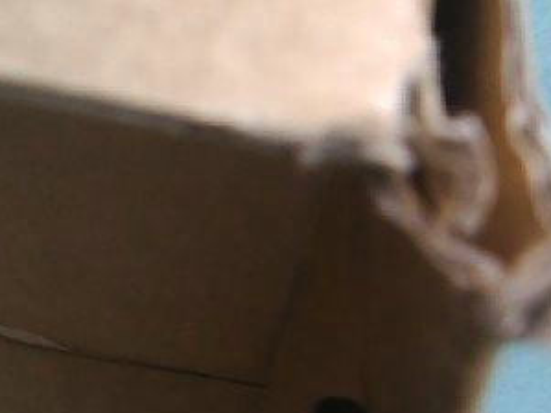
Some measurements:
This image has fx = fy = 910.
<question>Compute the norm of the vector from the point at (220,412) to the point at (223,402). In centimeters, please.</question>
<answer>Roughly 0.2 cm.</answer>
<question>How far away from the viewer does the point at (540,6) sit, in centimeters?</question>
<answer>Roughly 29.3 cm.</answer>
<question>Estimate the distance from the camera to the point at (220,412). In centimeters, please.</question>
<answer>Roughly 21.8 cm.</answer>
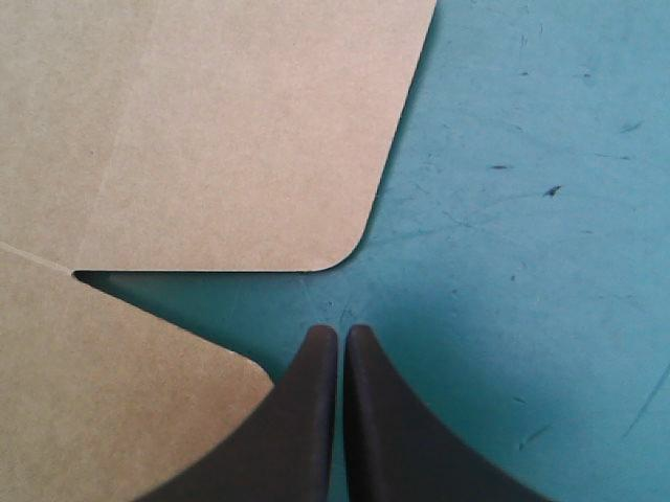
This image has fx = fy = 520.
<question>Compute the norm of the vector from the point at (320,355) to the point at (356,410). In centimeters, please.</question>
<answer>Roughly 1.7 cm.</answer>
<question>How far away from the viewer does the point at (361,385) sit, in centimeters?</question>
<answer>Roughly 9.1 cm.</answer>
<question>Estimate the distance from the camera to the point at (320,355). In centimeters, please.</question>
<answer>Roughly 10.1 cm.</answer>
